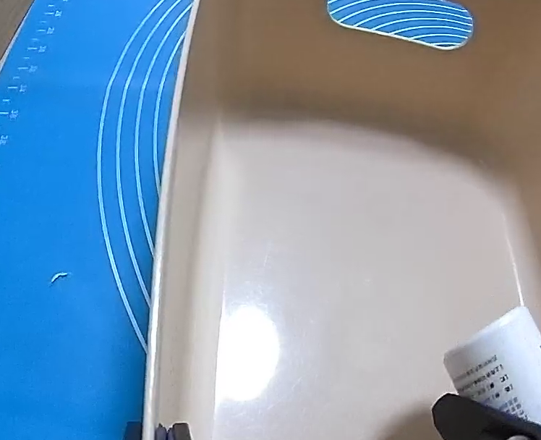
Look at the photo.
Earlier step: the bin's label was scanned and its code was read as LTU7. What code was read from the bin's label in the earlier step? LTU7
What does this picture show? A beige plastic bin with a handle cutout sits on a blue mat with white curved lines, and a white cylindrical container with dark printing is at the lower right near a black gripper finger.
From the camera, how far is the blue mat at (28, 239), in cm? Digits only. 24.0
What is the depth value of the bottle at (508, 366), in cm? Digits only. 16.2
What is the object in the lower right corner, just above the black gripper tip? It is a white cylindrical container with dark printed text.
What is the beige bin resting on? The beige bin is resting on a blue mat with white markings.
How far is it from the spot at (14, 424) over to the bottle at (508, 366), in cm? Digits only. 19.2
